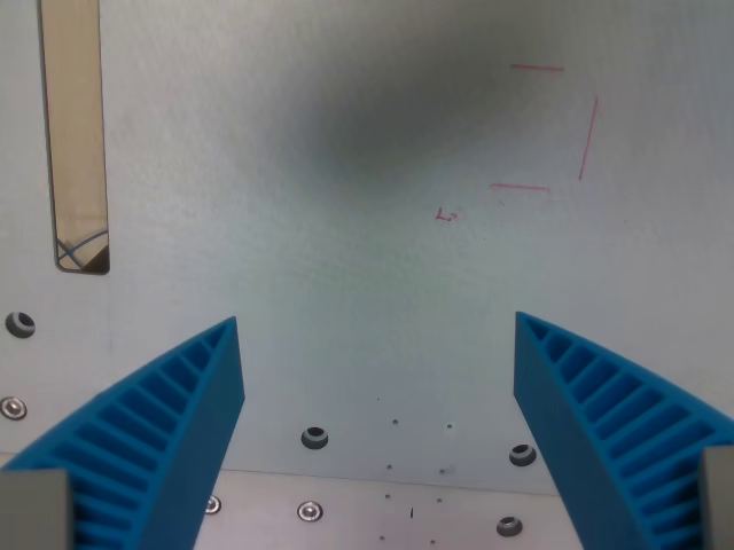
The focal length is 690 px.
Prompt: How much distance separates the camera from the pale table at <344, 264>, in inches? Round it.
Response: Approx. 16 in

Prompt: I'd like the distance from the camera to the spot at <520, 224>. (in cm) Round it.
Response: Approx. 40 cm

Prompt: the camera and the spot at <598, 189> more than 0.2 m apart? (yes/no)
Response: Yes

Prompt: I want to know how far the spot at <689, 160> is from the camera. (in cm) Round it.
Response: Approx. 39 cm

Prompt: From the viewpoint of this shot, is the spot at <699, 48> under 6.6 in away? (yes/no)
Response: No

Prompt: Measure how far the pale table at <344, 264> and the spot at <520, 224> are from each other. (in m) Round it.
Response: Approx. 0.10 m

